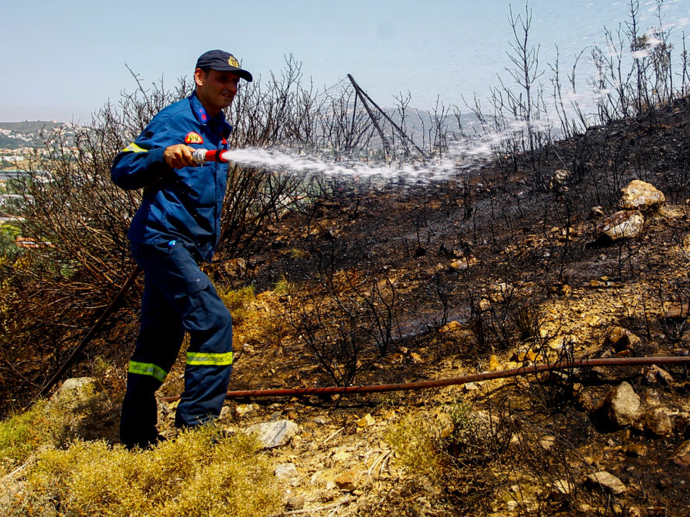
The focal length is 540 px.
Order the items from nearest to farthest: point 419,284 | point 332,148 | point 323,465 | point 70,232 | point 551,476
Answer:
point 551,476 → point 323,465 → point 419,284 → point 70,232 → point 332,148

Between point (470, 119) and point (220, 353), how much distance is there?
7567mm

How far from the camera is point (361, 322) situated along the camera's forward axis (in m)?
4.12

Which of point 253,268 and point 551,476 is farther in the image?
point 253,268

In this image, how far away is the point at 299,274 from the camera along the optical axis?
19.4 feet

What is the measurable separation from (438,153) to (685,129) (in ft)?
10.2

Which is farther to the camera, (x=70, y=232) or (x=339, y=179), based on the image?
(x=339, y=179)

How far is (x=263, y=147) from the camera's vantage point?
6.78m

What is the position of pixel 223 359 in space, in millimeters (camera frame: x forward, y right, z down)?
(2438, -549, 457)

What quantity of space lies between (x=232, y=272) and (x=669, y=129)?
18.3 ft

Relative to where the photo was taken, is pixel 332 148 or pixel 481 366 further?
pixel 332 148

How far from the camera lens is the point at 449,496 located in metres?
2.06

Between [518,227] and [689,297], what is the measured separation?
7.37 feet

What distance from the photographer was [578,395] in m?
2.50

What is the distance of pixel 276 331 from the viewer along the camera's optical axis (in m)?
4.30

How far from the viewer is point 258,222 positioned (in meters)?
7.07

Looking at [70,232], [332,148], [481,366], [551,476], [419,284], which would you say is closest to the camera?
[551,476]

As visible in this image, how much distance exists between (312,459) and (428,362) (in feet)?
3.29

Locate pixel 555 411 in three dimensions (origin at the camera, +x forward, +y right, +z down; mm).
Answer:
(2447, 935, 680)

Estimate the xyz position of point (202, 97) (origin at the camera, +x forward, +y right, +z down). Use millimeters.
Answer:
(2655, -699, -792)

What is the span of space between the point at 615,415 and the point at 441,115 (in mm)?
6422

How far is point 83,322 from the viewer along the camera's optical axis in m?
5.30

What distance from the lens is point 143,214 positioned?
2525mm
